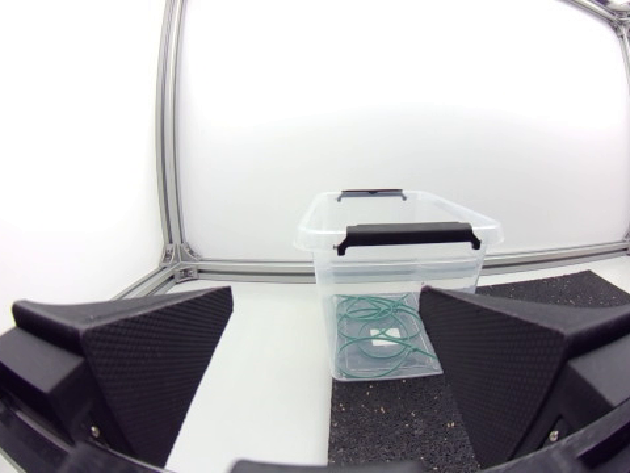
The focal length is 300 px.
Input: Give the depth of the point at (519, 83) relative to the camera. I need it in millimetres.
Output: 507 millimetres or so.
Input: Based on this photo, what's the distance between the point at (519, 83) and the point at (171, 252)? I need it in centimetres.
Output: About 90.4 centimetres.
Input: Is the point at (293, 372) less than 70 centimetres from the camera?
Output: yes
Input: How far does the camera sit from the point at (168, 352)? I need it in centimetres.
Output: It's about 6.5 centimetres away.
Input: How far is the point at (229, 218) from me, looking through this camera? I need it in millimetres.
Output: About 650 millimetres.
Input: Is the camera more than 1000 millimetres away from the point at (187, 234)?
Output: no
